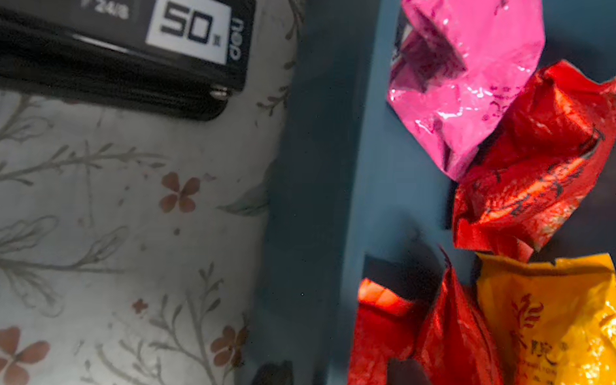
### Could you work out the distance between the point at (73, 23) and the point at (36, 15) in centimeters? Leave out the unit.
0.6

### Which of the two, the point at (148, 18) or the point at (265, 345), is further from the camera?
point at (265, 345)

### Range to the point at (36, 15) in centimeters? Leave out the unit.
7.9

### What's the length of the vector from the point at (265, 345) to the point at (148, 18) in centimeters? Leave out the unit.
9.3

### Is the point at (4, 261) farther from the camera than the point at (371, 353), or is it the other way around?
point at (371, 353)

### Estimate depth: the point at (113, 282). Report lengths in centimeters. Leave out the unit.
13.0

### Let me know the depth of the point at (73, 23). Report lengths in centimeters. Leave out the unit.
8.3

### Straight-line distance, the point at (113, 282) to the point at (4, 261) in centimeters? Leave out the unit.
2.6

